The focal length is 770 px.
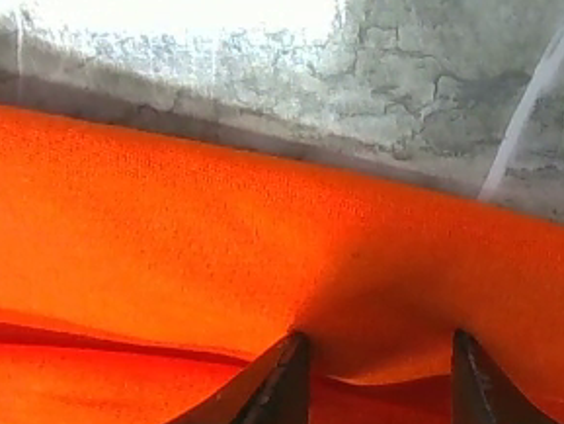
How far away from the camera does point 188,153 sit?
129 mm

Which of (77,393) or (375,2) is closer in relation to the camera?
(375,2)

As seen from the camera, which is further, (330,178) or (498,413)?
(330,178)

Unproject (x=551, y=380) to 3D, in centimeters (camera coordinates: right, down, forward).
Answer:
(5.0, 3.1, 13.6)

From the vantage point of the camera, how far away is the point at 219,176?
12.9 centimetres

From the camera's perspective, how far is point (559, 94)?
11.1 centimetres

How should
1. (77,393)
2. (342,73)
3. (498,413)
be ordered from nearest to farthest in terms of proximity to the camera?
(498,413) < (342,73) < (77,393)

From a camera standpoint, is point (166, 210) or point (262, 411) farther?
point (166, 210)

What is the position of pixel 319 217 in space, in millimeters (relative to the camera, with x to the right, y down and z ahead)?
(6, 1, 128)

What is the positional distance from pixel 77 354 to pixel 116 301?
0.063 feet

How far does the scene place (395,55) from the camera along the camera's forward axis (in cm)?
11.5

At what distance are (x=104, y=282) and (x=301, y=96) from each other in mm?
54

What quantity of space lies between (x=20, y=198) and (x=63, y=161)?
0.012 meters

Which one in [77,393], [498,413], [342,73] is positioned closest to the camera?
[498,413]

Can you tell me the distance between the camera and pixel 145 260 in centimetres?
14.2

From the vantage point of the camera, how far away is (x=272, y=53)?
12.1cm

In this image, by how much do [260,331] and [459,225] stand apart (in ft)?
0.151

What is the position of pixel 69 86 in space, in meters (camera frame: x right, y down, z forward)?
(-0.035, -0.021, 0.136)

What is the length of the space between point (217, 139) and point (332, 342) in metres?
0.044

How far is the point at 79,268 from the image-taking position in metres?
0.149

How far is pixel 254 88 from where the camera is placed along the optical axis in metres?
0.126

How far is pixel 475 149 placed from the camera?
12.0cm
